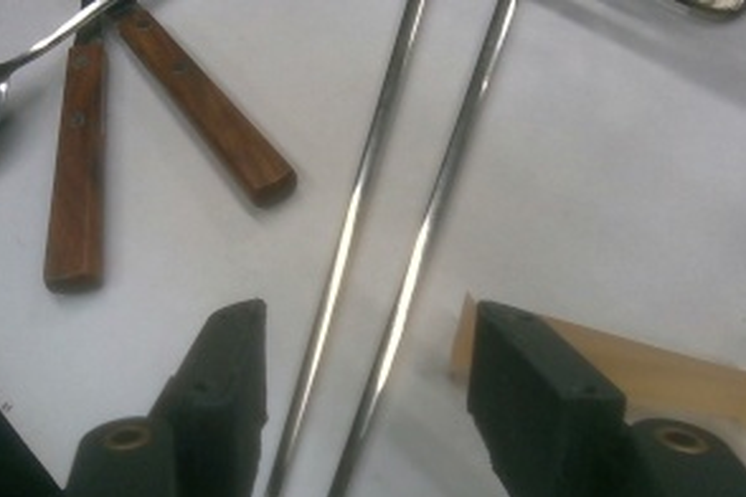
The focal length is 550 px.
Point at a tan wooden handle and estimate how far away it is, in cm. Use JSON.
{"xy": [265, 176], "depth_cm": 16.7}
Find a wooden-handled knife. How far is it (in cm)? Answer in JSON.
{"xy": [72, 262], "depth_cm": 16.4}
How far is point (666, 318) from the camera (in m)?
0.148
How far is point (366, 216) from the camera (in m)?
0.170
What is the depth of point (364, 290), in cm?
16.1
